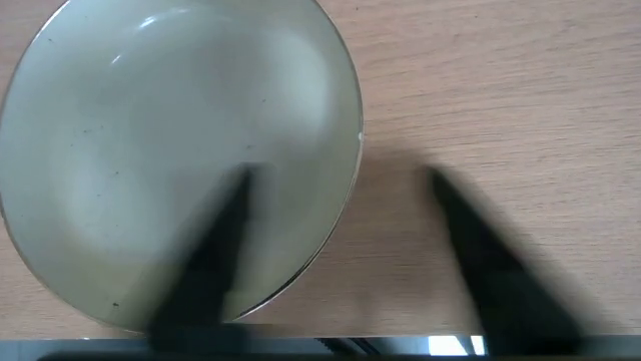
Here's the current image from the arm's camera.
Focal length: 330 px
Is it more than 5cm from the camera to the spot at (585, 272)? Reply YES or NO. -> YES
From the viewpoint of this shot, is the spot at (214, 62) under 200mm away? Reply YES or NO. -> YES
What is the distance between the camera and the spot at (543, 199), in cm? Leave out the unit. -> 12.1
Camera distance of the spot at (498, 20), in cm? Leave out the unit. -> 13.9
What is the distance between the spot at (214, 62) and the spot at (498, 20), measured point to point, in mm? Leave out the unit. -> 121
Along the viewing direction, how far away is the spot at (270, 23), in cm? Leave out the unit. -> 13.1
